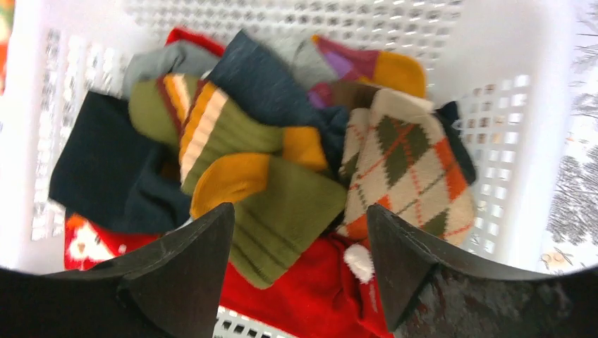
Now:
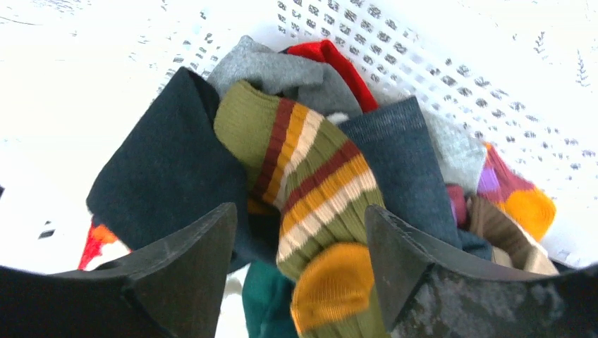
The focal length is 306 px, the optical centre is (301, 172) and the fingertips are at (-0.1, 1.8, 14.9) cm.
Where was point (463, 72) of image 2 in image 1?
out of view
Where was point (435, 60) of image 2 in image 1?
out of view
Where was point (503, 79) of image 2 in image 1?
out of view
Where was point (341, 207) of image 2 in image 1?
[212, 128]
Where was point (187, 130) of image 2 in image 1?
[108, 130]
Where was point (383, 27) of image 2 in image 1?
out of view
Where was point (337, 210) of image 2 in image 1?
[207, 130]
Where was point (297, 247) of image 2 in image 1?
[190, 170]
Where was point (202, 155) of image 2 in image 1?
[127, 146]
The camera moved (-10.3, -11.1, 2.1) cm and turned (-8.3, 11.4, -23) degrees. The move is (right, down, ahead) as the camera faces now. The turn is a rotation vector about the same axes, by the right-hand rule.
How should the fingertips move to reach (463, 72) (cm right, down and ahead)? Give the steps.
Match in image 1: out of view, so can't triangulate
Depth by eye ~ 14.6 cm
Right of the camera = (x - centre x) * depth / focal length = (463 - 301) * 14.6 / 306 = 7.7 cm
Down from the camera = (y - centre y) * depth / focal length = (72 - 172) * 14.6 / 306 = -4.8 cm
Offset = (right, down, depth) - fingertips = (7.7, -4.8, 14.6) - (-0.1, 1.8, 14.9) = (7.8, -6.6, -0.3) cm
Would closing now pinch that exact spot? no
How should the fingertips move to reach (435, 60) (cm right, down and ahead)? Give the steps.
Match in image 1: out of view, so can't triangulate
Depth by eye ~ 15.0 cm
Right of the camera = (x - centre x) * depth / focal length = (435 - 301) * 15.0 / 306 = 6.6 cm
Down from the camera = (y - centre y) * depth / focal length = (60 - 172) * 15.0 / 306 = -5.5 cm
Offset = (right, down, depth) - fingertips = (6.6, -5.5, 15.0) - (-0.1, 1.8, 14.9) = (6.7, -7.3, 0.1) cm
Would closing now pinch that exact spot? no
